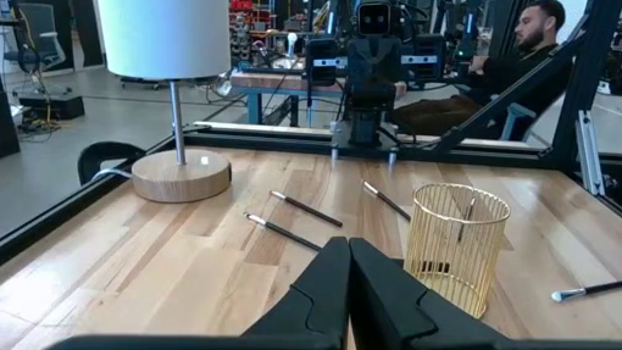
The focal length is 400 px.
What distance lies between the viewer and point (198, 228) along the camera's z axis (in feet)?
1.574

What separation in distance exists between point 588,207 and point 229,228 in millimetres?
513

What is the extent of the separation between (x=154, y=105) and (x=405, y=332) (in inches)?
204.94

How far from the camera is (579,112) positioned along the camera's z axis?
67.1 cm

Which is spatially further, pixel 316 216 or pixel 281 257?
pixel 316 216

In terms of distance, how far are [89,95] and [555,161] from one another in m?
5.573

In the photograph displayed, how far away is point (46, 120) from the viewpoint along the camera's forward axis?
3914mm

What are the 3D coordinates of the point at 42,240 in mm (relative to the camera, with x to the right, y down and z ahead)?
(-303, 74, 444)

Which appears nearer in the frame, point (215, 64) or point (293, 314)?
point (293, 314)

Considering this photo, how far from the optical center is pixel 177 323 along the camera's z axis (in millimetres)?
329

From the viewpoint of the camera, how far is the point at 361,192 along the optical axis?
0.599 m

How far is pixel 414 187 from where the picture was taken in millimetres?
621

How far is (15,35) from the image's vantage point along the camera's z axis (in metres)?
4.218

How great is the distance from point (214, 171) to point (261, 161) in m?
0.148

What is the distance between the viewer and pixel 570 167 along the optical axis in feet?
2.317

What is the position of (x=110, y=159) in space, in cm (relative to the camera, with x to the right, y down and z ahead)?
(-32.0, -2.5, 63.4)

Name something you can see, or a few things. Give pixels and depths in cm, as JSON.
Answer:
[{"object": "table", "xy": [327, 282], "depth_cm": 7.6}]

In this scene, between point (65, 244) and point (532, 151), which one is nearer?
point (65, 244)
